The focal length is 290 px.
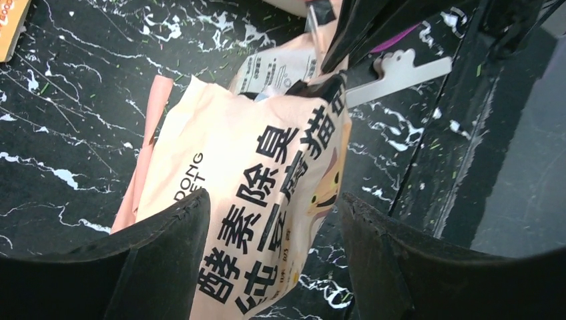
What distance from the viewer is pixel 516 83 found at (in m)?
0.38

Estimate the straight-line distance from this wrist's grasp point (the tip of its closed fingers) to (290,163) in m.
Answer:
0.02

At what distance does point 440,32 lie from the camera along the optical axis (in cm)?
36.5

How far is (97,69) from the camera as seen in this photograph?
29.9cm

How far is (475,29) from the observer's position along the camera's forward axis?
1.225ft

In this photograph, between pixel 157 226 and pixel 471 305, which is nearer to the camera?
pixel 471 305

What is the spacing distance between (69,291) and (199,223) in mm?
78

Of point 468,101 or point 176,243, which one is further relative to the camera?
point 468,101

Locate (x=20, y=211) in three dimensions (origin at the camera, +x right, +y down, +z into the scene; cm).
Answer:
(-25.9, 4.9, 28.7)

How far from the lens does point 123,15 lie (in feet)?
0.99

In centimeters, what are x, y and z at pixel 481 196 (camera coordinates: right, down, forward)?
(26.7, 4.4, 37.4)

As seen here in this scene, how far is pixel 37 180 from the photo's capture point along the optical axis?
0.29m

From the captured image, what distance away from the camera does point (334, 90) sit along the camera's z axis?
6.84 inches

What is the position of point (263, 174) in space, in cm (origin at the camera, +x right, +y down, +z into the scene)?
(-0.8, 0.6, 16.1)

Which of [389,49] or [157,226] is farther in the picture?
[389,49]

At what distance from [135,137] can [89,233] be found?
11.0 cm

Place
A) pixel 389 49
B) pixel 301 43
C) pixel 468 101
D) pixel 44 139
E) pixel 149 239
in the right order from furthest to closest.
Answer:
pixel 468 101 > pixel 389 49 > pixel 44 139 > pixel 301 43 > pixel 149 239

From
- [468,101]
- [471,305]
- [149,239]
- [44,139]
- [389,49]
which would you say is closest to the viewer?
[471,305]

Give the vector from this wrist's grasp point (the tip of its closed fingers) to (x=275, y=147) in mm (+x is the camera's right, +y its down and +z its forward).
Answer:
(1, -26, 15)

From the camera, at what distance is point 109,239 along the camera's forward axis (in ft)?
0.28

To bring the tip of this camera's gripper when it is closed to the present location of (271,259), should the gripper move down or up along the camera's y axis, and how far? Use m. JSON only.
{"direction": "down", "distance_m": 0.035}

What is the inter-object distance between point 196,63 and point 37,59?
6.19 inches

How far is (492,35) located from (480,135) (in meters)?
0.13

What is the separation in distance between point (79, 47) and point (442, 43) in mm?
425

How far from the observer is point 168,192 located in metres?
0.17

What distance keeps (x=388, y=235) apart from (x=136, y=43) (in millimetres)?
322

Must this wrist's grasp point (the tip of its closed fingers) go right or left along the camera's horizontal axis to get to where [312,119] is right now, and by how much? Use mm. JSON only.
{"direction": "right", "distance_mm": 22}
